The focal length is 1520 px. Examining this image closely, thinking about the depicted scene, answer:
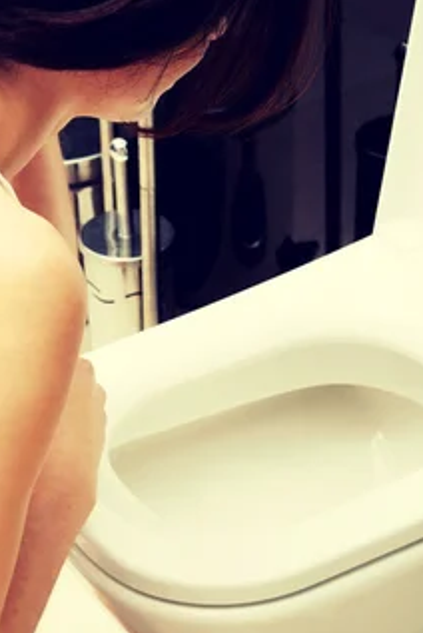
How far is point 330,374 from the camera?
1.28 meters

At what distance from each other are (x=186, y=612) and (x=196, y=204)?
87 centimetres

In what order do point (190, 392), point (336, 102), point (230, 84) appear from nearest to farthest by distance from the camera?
1. point (230, 84)
2. point (190, 392)
3. point (336, 102)

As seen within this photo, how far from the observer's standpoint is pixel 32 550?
2.73ft

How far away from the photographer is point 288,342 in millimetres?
1249

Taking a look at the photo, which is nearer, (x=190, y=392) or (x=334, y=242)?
(x=190, y=392)

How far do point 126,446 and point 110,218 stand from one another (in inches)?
22.8

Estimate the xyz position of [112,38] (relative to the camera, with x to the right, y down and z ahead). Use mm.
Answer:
(-51, -142, 775)

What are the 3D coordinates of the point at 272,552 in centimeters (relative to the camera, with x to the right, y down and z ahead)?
(4, 16, 101)

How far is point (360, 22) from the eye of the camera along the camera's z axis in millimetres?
1869

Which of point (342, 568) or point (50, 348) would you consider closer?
point (50, 348)

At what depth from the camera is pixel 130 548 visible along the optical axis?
1015 mm

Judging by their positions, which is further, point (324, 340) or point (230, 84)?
point (324, 340)

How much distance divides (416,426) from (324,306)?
131 mm

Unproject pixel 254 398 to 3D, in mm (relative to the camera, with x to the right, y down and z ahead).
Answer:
(35, 68, 1261)

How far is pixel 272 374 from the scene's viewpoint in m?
1.25

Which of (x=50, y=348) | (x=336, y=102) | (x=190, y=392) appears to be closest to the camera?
(x=50, y=348)

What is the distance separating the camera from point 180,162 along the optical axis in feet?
5.80

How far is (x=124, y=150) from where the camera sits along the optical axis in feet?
5.41

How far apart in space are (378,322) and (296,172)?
69cm

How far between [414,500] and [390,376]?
246 millimetres

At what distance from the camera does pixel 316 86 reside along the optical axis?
1.87 meters

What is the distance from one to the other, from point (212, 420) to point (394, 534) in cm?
28
